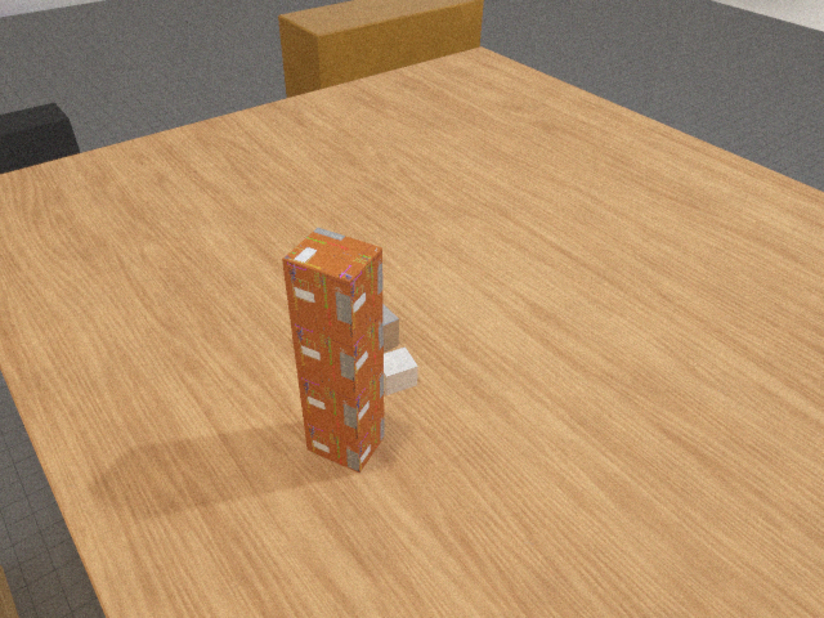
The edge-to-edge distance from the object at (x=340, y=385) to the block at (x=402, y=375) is 48 mm.
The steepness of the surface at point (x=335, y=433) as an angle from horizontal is 90°.
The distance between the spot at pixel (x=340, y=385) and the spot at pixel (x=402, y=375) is 138 mm.
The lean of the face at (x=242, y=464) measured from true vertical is 90°.
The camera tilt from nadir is 50°.
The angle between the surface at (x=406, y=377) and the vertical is 1°.
